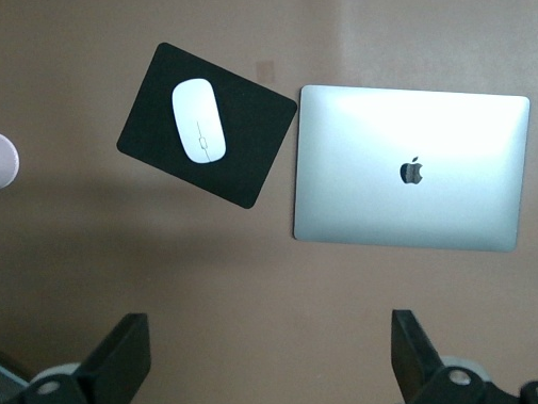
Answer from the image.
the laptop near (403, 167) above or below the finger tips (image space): Above.
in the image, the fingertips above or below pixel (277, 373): Above.
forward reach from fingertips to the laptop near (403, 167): 39.4 cm.
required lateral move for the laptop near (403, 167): Right.
